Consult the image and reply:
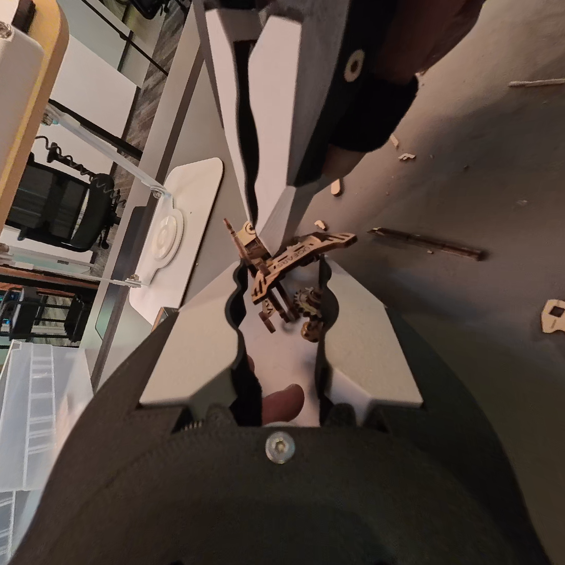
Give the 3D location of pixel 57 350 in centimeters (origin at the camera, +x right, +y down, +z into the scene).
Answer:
(-41.9, 12.7, 44.1)

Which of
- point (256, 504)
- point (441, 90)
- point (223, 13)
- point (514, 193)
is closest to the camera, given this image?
point (256, 504)

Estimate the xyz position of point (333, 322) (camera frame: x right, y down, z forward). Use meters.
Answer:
(0.020, 0.016, 0.092)

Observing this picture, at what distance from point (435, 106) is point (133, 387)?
0.202m

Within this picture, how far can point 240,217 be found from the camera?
241 mm

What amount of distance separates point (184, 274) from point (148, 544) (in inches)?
10.54

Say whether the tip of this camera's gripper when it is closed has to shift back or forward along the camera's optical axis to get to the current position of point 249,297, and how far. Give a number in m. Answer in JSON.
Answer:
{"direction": "forward", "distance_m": 0.057}

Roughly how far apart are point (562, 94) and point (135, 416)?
0.206 m

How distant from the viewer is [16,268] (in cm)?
174.8

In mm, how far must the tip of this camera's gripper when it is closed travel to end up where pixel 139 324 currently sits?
289

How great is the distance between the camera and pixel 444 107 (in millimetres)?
138

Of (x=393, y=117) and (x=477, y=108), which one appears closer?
(x=393, y=117)

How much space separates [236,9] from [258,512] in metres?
0.139

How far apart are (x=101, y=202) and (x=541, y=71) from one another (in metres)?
1.929

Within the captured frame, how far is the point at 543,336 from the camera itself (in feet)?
0.310

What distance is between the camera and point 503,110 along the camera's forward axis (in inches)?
4.69

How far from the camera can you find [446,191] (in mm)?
128

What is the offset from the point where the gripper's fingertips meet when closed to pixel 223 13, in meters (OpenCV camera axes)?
(-0.020, -0.075, -0.072)

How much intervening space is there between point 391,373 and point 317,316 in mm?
65

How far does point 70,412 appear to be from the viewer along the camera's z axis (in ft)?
1.134

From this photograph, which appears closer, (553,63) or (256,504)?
(256,504)

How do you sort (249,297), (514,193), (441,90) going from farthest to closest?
1. (249,297)
2. (441,90)
3. (514,193)

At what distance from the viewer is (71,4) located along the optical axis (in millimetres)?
3369

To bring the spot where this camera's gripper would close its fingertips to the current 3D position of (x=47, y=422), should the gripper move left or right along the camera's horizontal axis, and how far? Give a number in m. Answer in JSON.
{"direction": "left", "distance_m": 0.313}

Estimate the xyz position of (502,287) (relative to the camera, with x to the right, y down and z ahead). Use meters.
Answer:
(0.098, 0.002, 0.105)

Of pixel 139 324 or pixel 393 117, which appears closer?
pixel 393 117

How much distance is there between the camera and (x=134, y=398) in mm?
62
